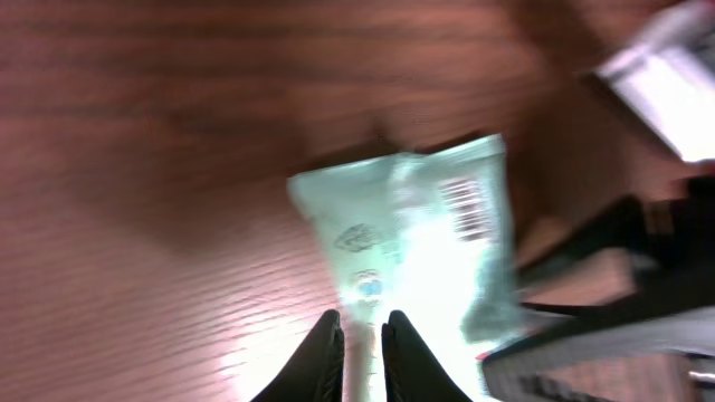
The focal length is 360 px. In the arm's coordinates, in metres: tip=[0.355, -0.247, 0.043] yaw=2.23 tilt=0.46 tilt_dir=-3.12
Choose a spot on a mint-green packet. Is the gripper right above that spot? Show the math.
Mint-green packet: pixel (406, 211)
Going straight down, the gripper lands at: (320, 273)
Offset right in the picture ≈ 0.032 m
Offset up in the picture ≈ 0.025 m
Picture right, in the arm's axes = (cos(yaw), sin(yaw)) = (cos(2.23), sin(2.23)) = (-0.612, 0.790)
Picture up, in the arm's axes = (-sin(yaw), cos(yaw)) = (-0.790, -0.612)
Move = offset right × picture right + offset up × picture up = 0.032 × (-0.612, 0.790) + 0.025 × (-0.790, -0.612) = (-0.039, 0.010) m
New position = tip + move = (0.355, -0.247) + (-0.039, 0.010) = (0.316, -0.237) m
Distance to move = √((-0.039)² + 0.010²) = 0.040 m
Lined up (within 0.02 m)? 0.040 ≥ 0.02, so no
